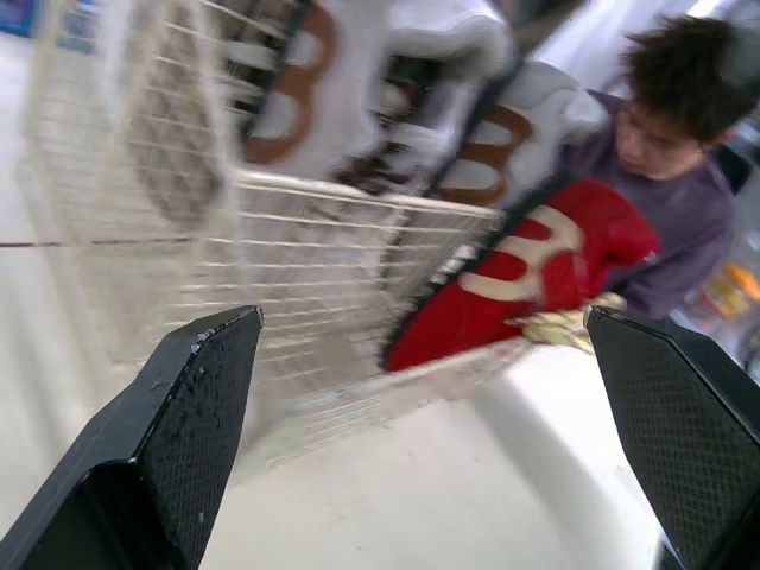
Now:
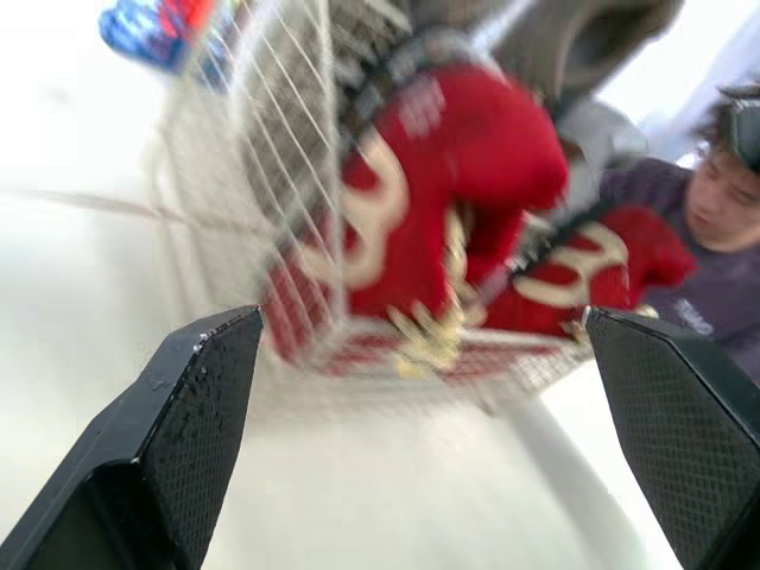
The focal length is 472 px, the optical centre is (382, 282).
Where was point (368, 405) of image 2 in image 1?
[317, 423]
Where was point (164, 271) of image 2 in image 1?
[53, 316]
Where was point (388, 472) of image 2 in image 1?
[345, 495]
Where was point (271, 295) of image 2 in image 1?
hidden
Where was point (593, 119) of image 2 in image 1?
[536, 86]
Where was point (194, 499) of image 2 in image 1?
on the gripper
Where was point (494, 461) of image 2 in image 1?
[455, 450]
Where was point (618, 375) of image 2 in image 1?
on the gripper
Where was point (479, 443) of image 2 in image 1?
[438, 434]
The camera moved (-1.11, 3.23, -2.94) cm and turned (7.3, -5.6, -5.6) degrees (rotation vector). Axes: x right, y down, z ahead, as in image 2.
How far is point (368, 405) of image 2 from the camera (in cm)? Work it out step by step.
Same point in image 1: (317, 423)
Lens distortion: small
Without the rotation = (317, 423) rotated by (-7.3, 5.6, 5.6) degrees = (345, 484)
Parallax in y = 484 - 405 = 79 px
Pixels from centre = 484 - 282 = 202 px
Depth = (focal length * move down - pixels from centre * move ahead) / parallax = (472 * 3.23 - 202 * (-2.94)) / 79 = (1524.56 - (-593.88)) / 79 = 2118.44 / 79 = 26.8 cm
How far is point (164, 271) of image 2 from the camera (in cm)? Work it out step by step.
Same point in image 1: (53, 316)
Lens distortion: small
Without the rotation = (53, 316) rotated by (-7.3, 5.6, 5.6) degrees = (109, 345)
Parallax in y = 345 - 271 = 74 px
Pixels from centre = 345 - 282 = 63 px
Depth = (focal length * move down - pixels from centre * move ahead) / parallax = (472 * 3.23 - 63 * (-2.94)) / 74 = (1524.56 - (-185.22)) / 74 = 1709.78 / 74 = 23.1 cm
